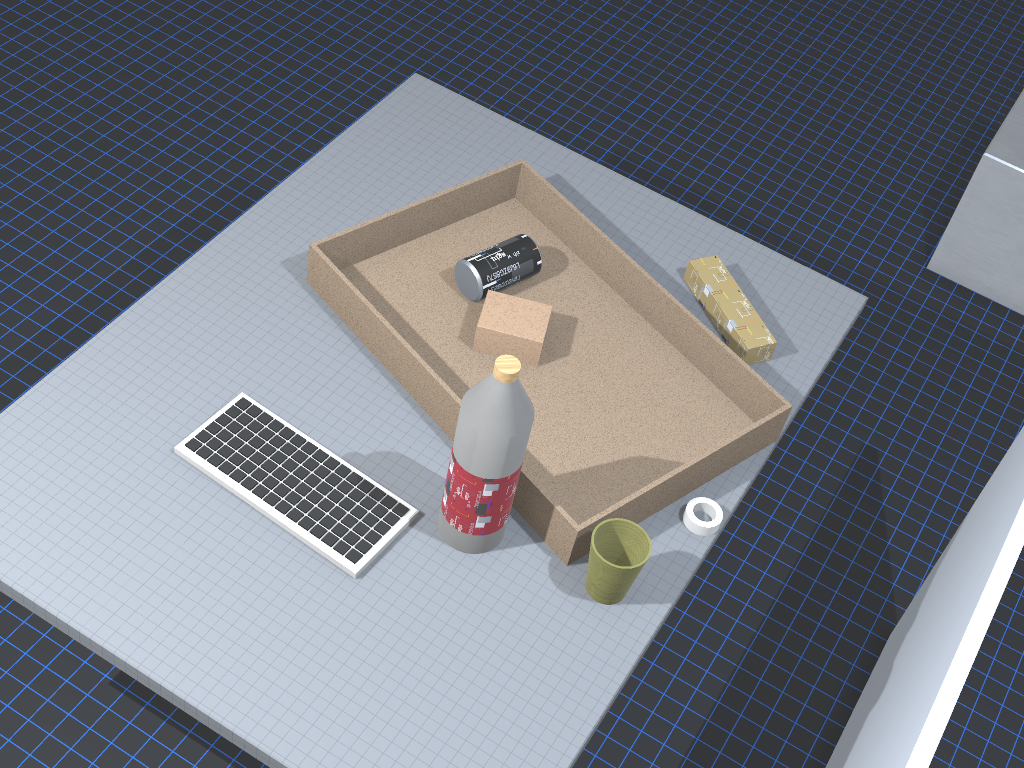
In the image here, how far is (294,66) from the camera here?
12.053 feet

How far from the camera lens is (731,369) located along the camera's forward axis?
2.086m

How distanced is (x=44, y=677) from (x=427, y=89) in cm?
118.5

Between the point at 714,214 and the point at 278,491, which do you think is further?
the point at 714,214

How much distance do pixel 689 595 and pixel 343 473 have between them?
107.2cm

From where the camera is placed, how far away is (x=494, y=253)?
7.046 ft

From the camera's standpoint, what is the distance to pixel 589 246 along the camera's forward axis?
2.237 meters

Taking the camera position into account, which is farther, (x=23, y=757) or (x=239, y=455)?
(x=23, y=757)

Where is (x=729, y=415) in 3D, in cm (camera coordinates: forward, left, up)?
(209.4, -31.2, -4.5)

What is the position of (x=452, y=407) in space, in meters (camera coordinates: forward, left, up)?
(1.948, 0.079, -0.031)

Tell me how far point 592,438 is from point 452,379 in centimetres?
21.4

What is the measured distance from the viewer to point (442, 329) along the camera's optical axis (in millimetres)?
2119

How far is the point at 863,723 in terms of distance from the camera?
2266mm

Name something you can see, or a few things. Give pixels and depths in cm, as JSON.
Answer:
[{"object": "bottle", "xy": [486, 460], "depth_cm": 172.6}]

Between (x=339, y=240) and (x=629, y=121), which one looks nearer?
(x=339, y=240)

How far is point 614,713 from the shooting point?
2.573 m

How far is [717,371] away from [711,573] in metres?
0.802

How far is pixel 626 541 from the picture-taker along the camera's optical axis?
183.5cm
